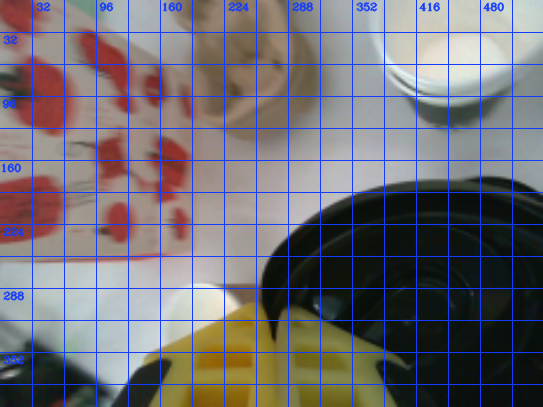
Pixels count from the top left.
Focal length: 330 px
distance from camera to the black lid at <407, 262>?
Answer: ~9.7 centimetres
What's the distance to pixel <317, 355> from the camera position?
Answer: ~7.3 centimetres
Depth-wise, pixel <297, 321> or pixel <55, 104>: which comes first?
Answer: pixel <297, 321>
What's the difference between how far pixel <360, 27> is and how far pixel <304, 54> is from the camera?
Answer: ~5.5 centimetres
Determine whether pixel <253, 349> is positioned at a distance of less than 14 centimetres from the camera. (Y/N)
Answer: Y
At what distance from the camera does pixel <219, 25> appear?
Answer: ~30.1 centimetres
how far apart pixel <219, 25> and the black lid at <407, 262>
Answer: ~28.5 centimetres
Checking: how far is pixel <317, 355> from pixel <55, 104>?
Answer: ~27.3 centimetres
